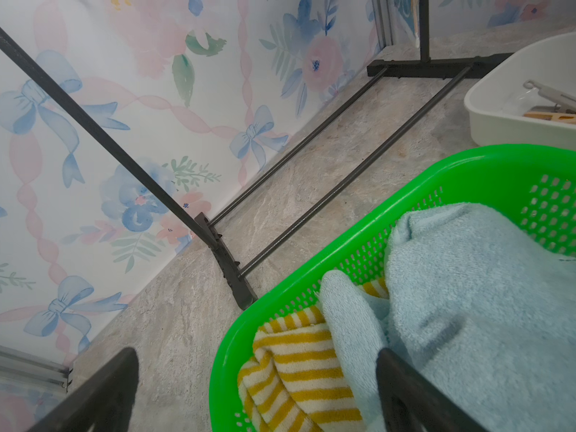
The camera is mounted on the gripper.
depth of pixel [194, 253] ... 52.7 cm.
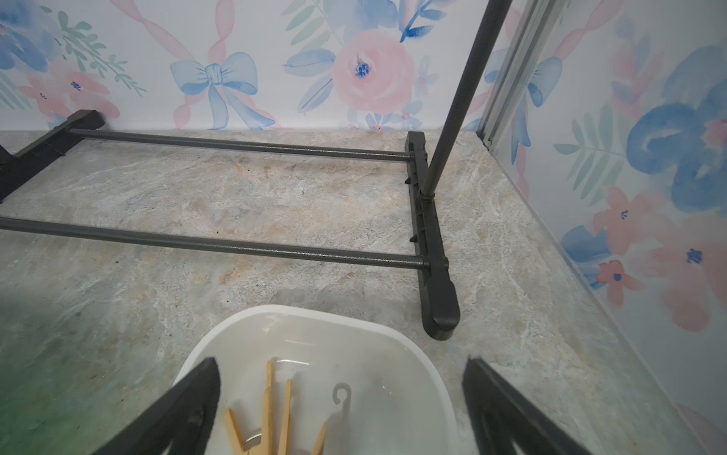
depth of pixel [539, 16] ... 37.5 cm.
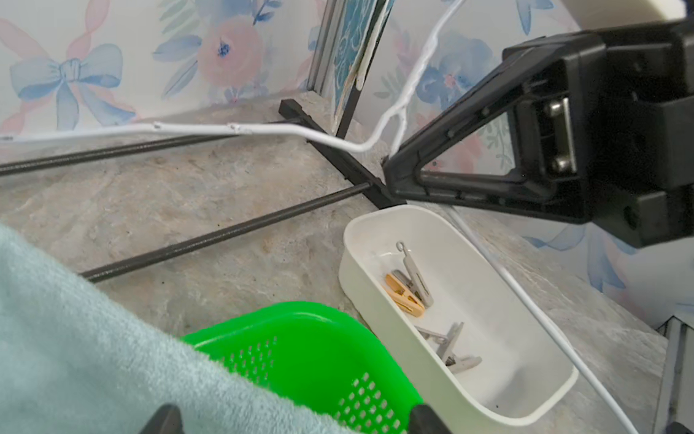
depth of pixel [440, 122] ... 17.8 cm.
